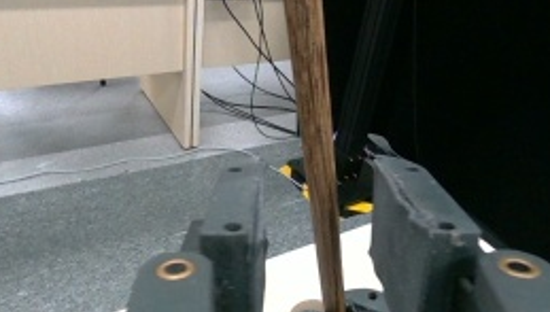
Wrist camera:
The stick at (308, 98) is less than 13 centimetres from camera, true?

Yep

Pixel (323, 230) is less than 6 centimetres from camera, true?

Nope

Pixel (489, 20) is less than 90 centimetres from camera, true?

Nope

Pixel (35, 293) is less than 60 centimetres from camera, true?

Nope

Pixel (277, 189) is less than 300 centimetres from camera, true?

Yep

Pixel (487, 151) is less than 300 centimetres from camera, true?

Yep

